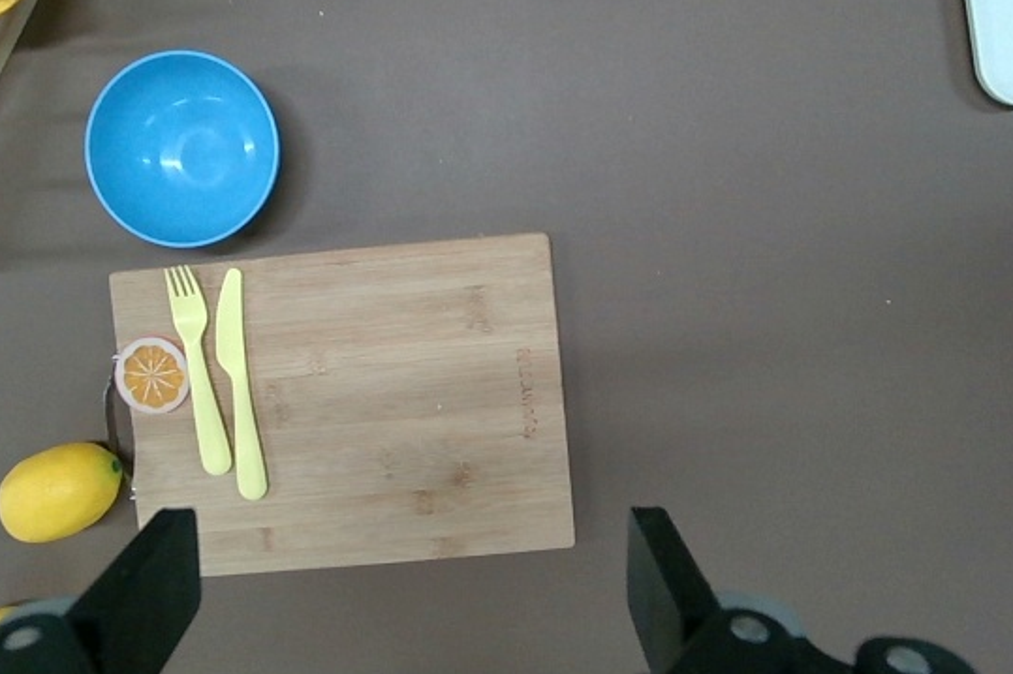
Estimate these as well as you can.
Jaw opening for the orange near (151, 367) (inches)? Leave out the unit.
2.1
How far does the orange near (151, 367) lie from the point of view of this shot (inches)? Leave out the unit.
21.2
